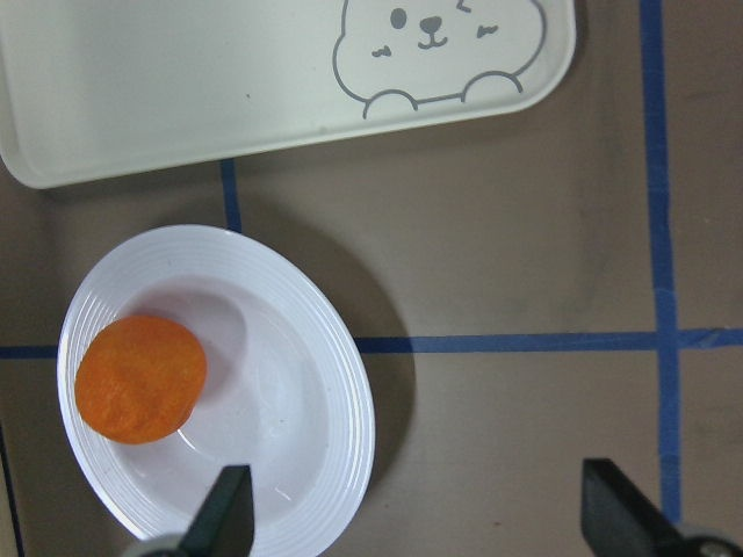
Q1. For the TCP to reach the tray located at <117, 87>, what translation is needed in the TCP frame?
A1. left by 17.9 cm, up by 16.0 cm, forward by 20.9 cm

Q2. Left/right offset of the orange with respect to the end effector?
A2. left by 14.3 cm

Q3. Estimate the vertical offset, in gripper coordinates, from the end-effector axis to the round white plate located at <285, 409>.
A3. down by 4.6 cm

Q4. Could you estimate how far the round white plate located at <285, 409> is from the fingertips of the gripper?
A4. roughly 20.0 cm

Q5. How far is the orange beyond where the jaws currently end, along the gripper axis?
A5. roughly 14.2 cm

